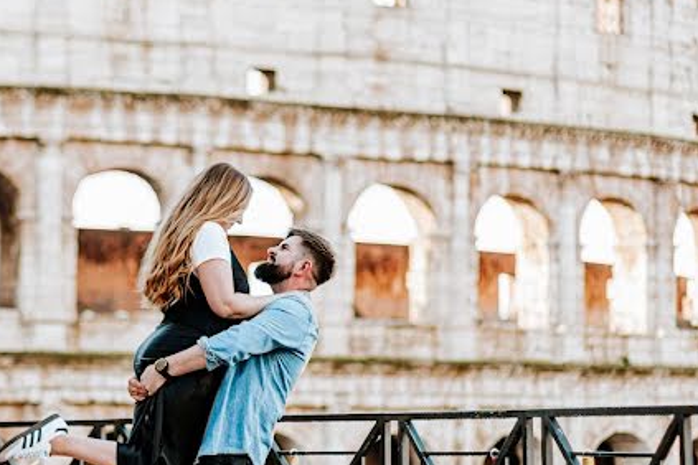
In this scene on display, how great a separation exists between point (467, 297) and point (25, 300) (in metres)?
7.57

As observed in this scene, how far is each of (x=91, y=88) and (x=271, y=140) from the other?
3112 millimetres

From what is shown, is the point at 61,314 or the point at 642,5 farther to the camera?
the point at 642,5

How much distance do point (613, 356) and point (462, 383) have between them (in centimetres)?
329

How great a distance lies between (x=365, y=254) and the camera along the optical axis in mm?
34465

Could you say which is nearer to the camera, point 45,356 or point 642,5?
point 45,356

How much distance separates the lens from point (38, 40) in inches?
1086

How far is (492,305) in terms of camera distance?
36.5 m

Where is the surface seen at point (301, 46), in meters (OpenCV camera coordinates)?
(-0.79, -3.07, 29.16)

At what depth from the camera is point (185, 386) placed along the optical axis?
21.3 feet

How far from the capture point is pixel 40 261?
2718cm

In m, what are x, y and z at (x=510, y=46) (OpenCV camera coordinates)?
(2.81, -3.23, 30.97)

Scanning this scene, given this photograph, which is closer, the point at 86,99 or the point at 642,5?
the point at 86,99

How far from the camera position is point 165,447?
6490 mm

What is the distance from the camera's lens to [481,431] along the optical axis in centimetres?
2925

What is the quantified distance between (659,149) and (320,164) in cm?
684

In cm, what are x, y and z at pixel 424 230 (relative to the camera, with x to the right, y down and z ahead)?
(129, -4, 3018)

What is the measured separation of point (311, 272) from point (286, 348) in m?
0.32

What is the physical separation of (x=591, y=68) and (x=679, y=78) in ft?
6.96

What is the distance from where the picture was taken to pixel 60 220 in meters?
27.4

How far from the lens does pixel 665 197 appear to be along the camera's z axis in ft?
107
